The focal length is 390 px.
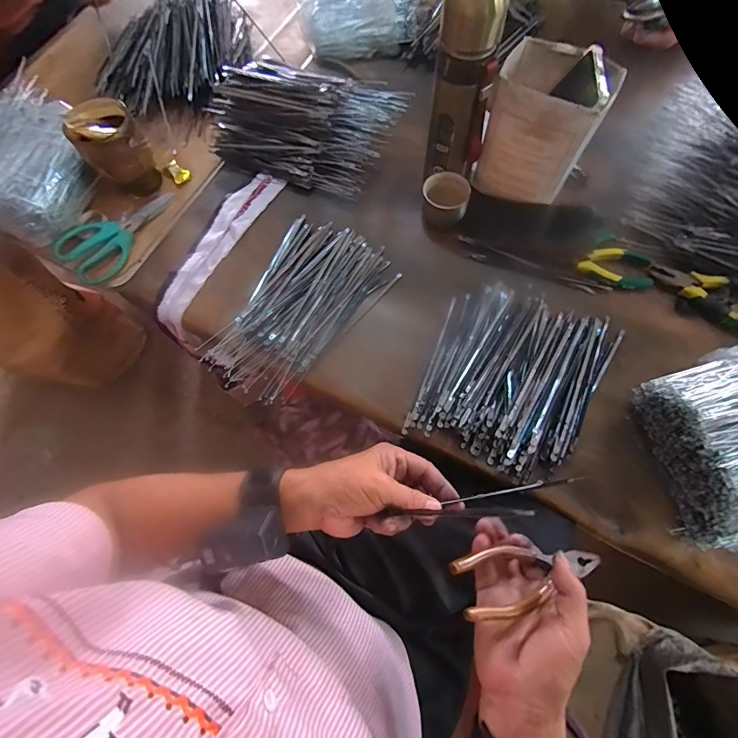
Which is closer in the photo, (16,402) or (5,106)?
(5,106)

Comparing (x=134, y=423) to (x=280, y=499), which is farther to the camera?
(x=134, y=423)

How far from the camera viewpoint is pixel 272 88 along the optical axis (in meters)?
0.567

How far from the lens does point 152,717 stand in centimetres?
18.9

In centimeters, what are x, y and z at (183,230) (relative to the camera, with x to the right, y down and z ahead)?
(-28.4, -21.1, 59.0)

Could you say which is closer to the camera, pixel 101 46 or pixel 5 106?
pixel 5 106

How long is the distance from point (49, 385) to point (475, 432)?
127.9 centimetres

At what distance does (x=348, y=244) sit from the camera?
534mm

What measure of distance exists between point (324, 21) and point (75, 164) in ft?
1.577

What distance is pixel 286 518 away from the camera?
31.9 centimetres

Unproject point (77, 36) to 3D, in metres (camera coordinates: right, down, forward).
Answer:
(-0.566, -0.646, 0.750)

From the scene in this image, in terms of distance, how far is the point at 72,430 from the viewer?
1.161 m

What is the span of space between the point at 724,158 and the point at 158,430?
135.6 centimetres

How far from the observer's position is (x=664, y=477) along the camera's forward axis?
42.9 centimetres

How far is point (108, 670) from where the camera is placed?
199 millimetres

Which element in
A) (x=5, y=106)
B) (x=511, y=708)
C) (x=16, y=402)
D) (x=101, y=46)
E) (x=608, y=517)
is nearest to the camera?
(x=511, y=708)

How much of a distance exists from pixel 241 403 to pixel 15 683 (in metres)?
1.003

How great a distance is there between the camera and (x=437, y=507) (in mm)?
325

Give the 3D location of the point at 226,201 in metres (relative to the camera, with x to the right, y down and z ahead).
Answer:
(-0.216, -0.253, 0.584)

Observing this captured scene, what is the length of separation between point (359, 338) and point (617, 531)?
369mm

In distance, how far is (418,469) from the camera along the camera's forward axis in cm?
34.2

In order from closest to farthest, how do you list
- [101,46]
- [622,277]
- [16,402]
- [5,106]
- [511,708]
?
[511,708] < [622,277] < [5,106] < [101,46] < [16,402]

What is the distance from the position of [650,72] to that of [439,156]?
45.4 centimetres
